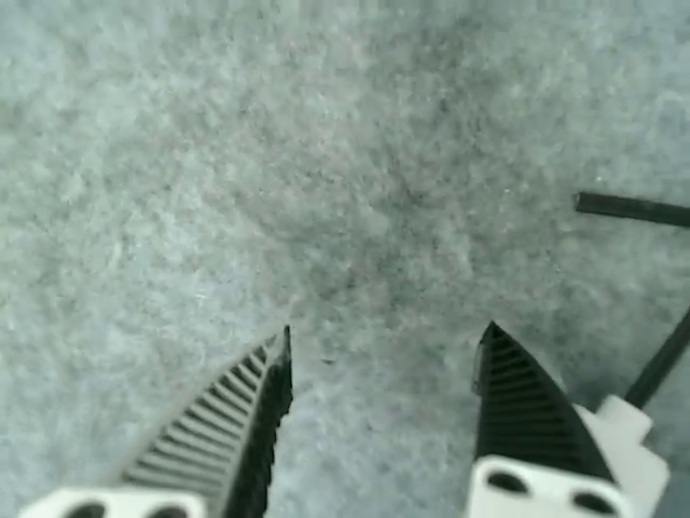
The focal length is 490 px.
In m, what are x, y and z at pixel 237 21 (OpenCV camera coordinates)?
(-0.030, -0.068, 0.138)

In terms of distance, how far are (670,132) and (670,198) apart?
0.058ft

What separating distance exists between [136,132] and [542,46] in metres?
0.117

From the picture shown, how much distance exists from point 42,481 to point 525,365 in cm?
14.9

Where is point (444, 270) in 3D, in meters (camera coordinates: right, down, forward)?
(0.029, 0.003, 0.137)

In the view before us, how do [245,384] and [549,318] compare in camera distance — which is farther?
[549,318]

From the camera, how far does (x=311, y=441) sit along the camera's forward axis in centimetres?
14.4

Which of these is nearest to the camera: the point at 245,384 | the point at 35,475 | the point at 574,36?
the point at 245,384

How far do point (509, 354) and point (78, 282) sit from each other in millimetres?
124

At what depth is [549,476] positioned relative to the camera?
74 mm

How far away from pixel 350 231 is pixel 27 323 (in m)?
0.103

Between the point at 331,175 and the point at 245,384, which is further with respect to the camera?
the point at 331,175

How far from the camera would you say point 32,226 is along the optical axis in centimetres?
14.7

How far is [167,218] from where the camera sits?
0.471ft

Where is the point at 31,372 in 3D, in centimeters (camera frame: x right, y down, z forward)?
(-9.6, 3.5, 15.0)

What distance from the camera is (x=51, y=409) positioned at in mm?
151

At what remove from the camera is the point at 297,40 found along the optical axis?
137mm

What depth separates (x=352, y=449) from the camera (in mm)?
143

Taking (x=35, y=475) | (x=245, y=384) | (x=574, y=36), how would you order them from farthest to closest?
(x=35, y=475), (x=574, y=36), (x=245, y=384)

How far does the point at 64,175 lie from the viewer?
146 millimetres

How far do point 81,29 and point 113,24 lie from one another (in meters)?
0.010

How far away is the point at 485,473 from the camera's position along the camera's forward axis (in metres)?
0.075

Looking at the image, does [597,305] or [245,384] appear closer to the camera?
[245,384]
